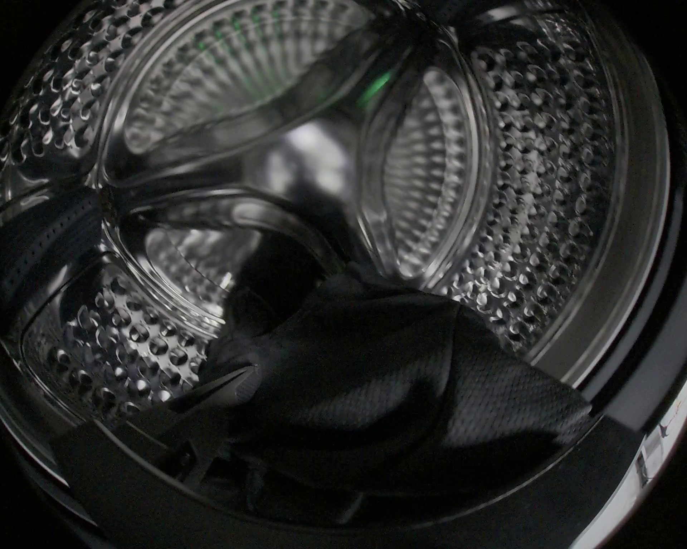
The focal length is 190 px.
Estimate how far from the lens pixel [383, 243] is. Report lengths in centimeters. 21.4 centimeters
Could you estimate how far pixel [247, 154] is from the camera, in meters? 0.134 meters
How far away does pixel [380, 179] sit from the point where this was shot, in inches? 6.8 inches
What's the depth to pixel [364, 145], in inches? 5.9 inches
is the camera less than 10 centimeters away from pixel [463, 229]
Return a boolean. false
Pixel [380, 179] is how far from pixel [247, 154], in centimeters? 12.7 centimeters
